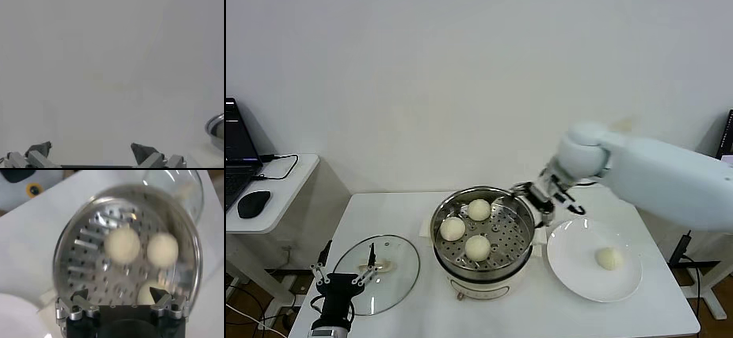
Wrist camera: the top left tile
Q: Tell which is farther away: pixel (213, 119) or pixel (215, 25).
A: pixel (215, 25)
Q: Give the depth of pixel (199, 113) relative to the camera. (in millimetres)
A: 666
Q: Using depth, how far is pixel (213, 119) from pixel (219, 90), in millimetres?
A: 252
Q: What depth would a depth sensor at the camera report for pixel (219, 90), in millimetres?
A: 664
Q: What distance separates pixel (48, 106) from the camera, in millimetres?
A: 679
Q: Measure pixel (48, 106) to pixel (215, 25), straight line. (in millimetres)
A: 581
